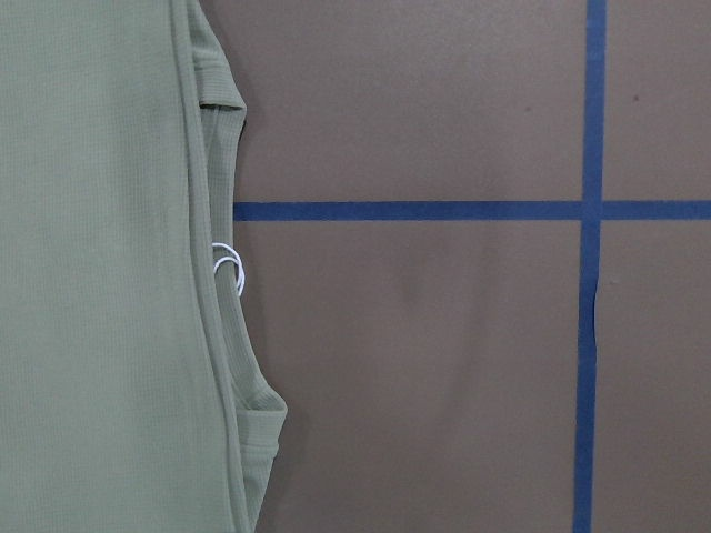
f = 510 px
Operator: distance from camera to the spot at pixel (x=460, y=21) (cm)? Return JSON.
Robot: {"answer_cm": 26.4}
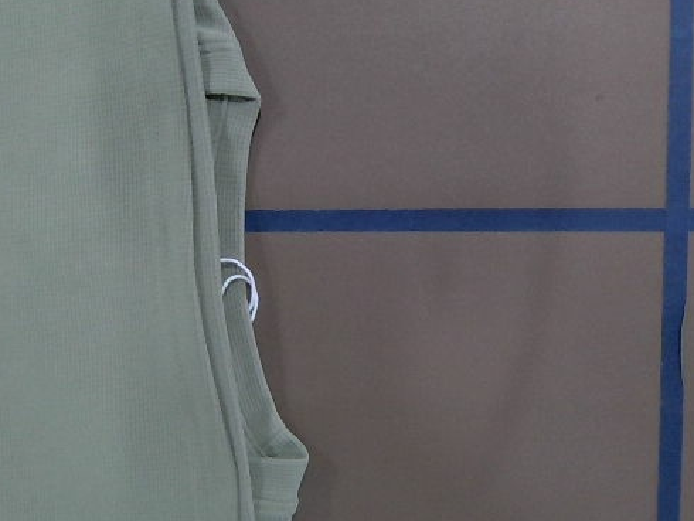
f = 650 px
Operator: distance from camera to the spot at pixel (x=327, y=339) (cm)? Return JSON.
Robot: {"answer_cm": 29.2}
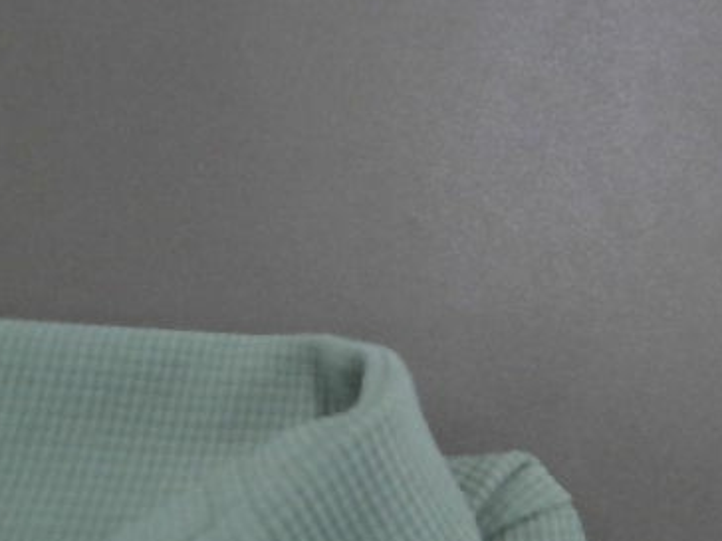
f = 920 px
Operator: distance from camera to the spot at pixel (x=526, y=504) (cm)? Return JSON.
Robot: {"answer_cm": 15.4}
